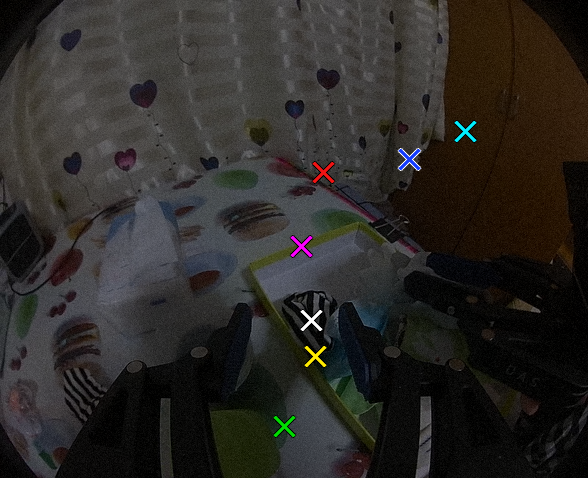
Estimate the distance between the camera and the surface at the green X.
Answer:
13.5 cm
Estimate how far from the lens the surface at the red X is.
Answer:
67.6 cm
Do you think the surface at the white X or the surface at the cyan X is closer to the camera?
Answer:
the surface at the white X
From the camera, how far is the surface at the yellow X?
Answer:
14.8 cm
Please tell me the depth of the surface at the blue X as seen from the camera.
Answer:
72.8 cm
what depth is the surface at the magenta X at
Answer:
24.1 cm
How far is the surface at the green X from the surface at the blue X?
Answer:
88.1 cm
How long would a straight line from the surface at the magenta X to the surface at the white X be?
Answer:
9.9 cm
